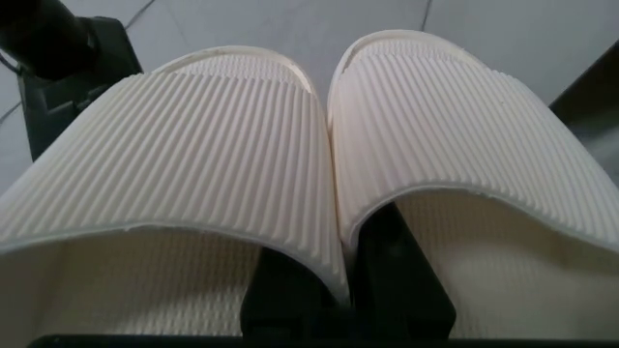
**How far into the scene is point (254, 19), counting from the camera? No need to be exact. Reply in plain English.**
About 0.94 m from the camera.

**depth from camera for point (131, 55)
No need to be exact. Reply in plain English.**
I'd say 0.31 m.

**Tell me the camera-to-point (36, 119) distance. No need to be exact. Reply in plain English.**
It's 0.30 m away.

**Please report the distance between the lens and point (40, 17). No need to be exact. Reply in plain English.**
The depth is 0.26 m.

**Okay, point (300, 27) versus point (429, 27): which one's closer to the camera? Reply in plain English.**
Point (429, 27) is closer.

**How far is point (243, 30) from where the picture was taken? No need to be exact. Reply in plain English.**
Approximately 0.94 m.

